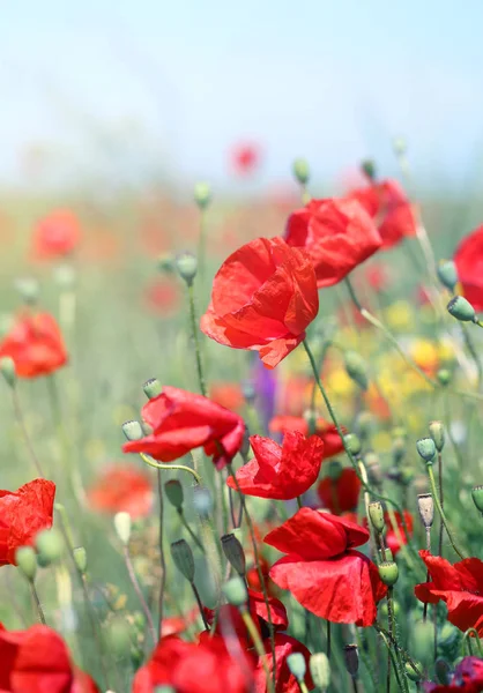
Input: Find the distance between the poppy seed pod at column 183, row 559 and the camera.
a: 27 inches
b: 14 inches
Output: a
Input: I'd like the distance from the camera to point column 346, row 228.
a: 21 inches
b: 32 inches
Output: b
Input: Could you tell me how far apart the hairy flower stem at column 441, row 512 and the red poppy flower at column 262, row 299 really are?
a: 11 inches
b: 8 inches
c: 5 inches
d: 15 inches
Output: c
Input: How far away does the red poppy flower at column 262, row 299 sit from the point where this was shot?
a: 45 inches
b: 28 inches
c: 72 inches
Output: b
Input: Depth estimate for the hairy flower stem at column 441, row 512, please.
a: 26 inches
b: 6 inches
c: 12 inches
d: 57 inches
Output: a
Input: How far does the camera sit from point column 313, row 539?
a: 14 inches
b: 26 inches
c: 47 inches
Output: b
